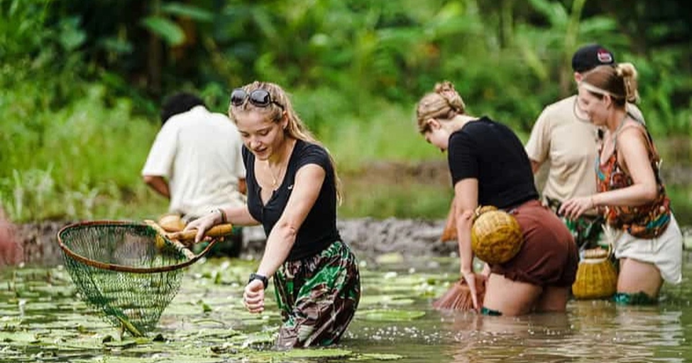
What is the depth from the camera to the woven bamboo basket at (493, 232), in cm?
1330.9
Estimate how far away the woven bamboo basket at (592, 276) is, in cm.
1510.0
